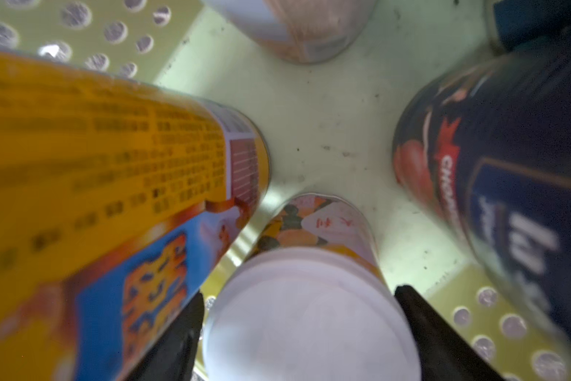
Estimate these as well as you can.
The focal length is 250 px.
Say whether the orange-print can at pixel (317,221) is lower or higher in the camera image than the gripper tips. Higher
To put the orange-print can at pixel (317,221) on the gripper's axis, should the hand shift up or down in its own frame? Up
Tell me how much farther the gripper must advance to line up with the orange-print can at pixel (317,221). 1 cm
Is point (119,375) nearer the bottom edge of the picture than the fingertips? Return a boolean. True
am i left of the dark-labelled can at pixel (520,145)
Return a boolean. True
